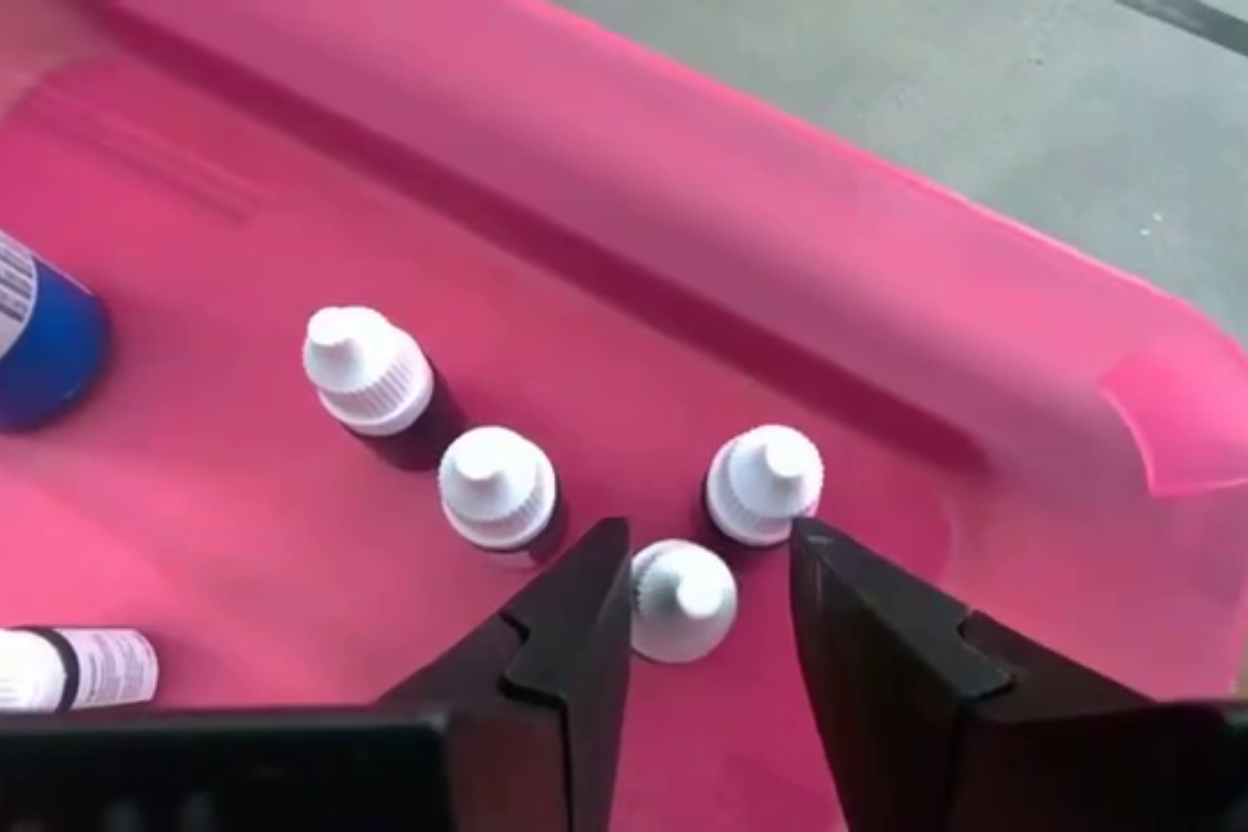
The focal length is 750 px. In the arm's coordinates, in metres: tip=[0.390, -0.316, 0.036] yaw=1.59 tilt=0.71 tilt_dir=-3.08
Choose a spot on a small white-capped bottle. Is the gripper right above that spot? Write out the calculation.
Small white-capped bottle: at (682, 599)
Spot straight below the gripper: (718, 545)
Error right in the picture: about -0.005 m
Error up in the picture: about -0.008 m
Picture right, in the arm's axes = (cos(yaw), sin(yaw)) = (cos(1.59), sin(1.59)) = (-0.019, 1.000)
Picture up, in the arm's axes = (-sin(yaw), cos(yaw)) = (-1.000, -0.019)
Move = error right * picture right + error up * picture up = -0.005 * (-0.019, 1.000) + (-0.008) * (-1.000, -0.019) = (0.008, -0.005) m
Goal = tip + move = (0.390, -0.316) + (0.008, -0.005) = (0.398, -0.321) m
Distance to move = sqrt(0.008^2 + (-0.005)^2) = 0.009 m
Lined up (within 0.02 m)? 0.009 < 0.02, so yes
